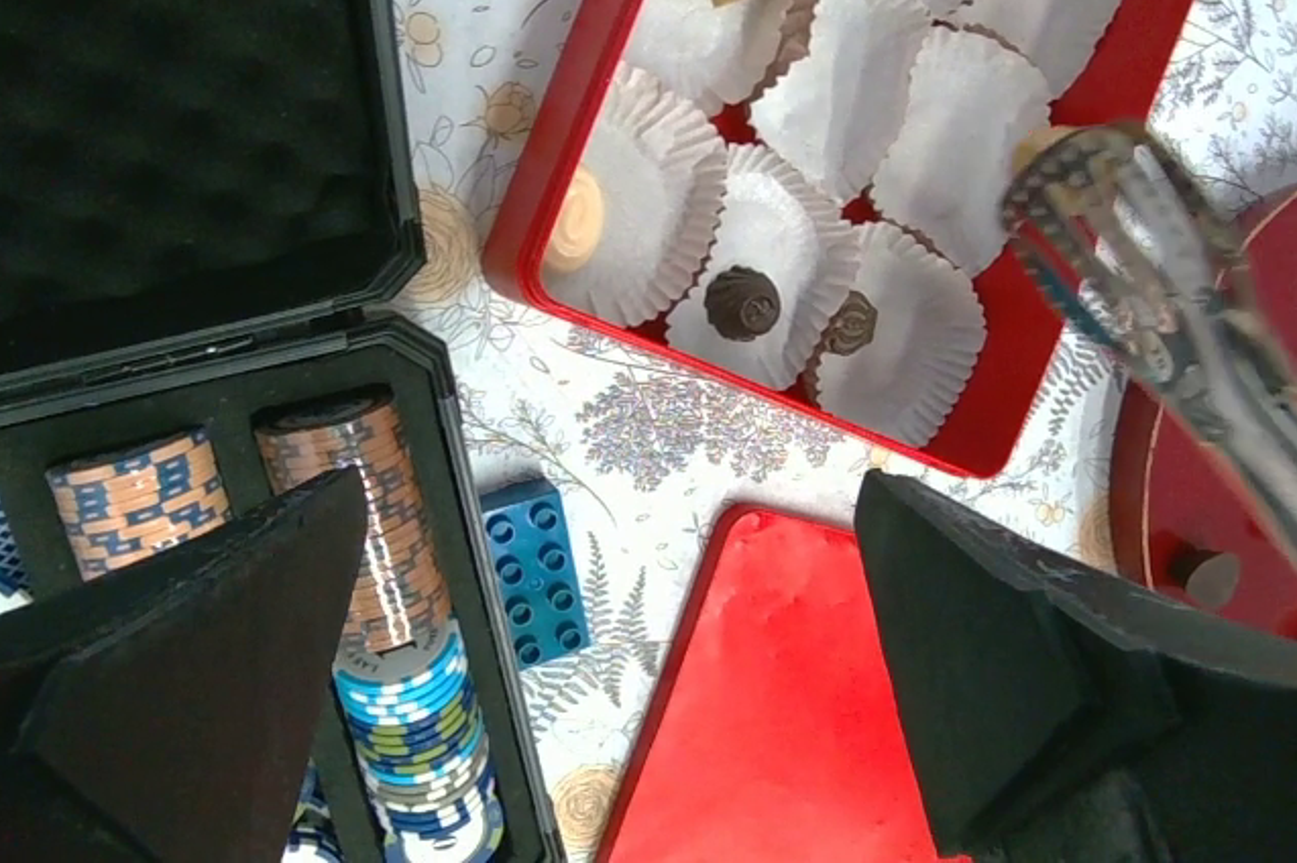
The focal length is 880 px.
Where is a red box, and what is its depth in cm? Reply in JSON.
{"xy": [966, 444], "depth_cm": 34.5}
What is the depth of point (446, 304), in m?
0.308
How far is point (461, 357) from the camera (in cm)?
31.2
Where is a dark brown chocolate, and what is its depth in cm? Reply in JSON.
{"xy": [744, 304], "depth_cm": 32.7}
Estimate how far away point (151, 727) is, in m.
0.081
